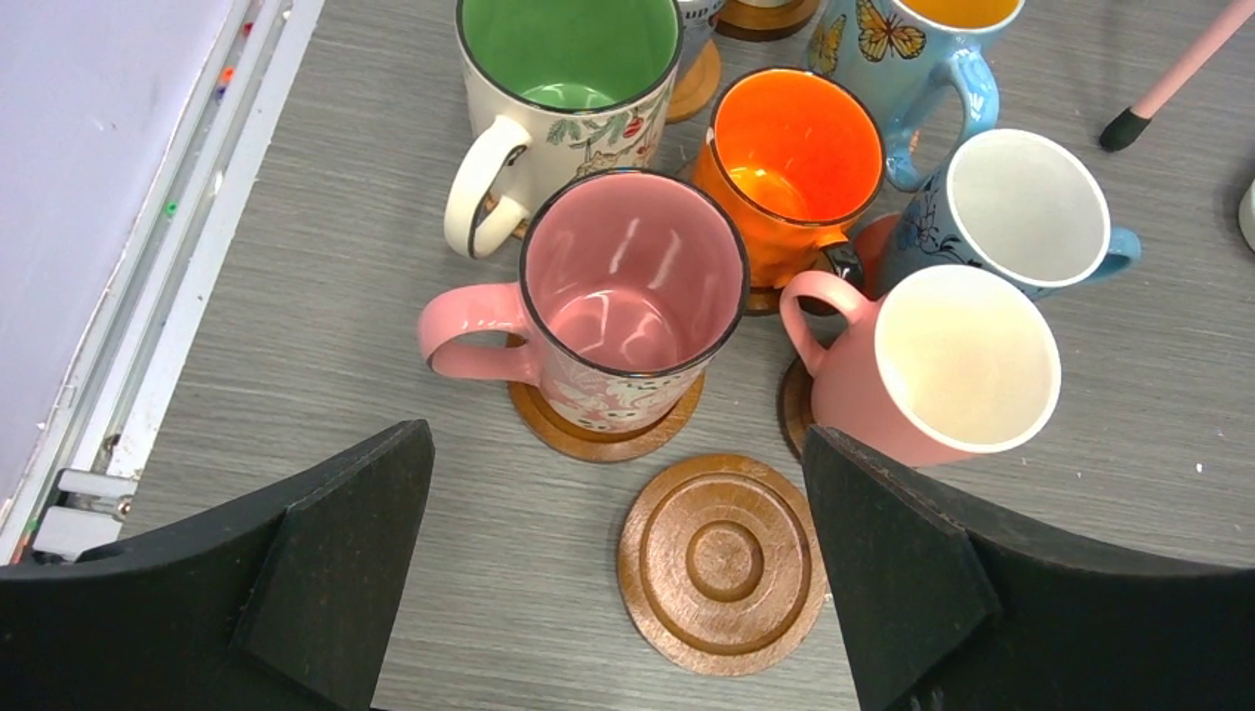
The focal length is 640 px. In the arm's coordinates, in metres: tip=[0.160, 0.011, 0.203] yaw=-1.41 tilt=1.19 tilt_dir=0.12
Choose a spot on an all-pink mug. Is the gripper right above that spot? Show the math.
All-pink mug: pixel (620, 304)
Spot straight below the gripper: (577, 508)
Offset right in the image ≈ 0.019 m
Offset up in the image ≈ 0.104 m
Image right, in the arm's axes = (cos(yaw), sin(yaw)) = (cos(-1.41), sin(-1.41)) = (0.160, -0.987)
Image up, in the arm's axes = (-sin(yaw), cos(yaw)) = (0.987, 0.160)
Move = offset right × image right + offset up × image up = 0.019 × (0.160, -0.987) + 0.104 × (0.987, 0.160) = (0.106, -0.002) m
Target = tip + move = (0.160, 0.011) + (0.106, -0.002) = (0.266, 0.009) m
Length of the move = √(0.106² + (-0.002)²) = 0.106 m
Lined up (within 0.02 m)? 0.106 ≥ 0.02, so no
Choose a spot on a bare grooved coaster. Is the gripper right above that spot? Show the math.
Bare grooved coaster: pixel (721, 566)
Spot straight below the gripper: (577, 508)
Offset right in the image ≈ 0.074 m
Offset up in the image ≈ -0.028 m
Image right, in the arm's axes = (cos(yaw), sin(yaw)) = (cos(-1.41), sin(-1.41)) = (0.160, -0.987)
Image up, in the arm's axes = (-sin(yaw), cos(yaw)) = (0.987, 0.160)
Move = offset right × image right + offset up × image up = 0.074 × (0.160, -0.987) + (-0.028) × (0.987, 0.160) = (-0.016, -0.078) m
Target = tip + move = (0.160, 0.011) + (-0.016, -0.078) = (0.144, -0.067) m
Length of the move = √((-0.016)² + (-0.078)²) = 0.080 m
Lined up (within 0.02 m)? 0.080 ≥ 0.02, so no
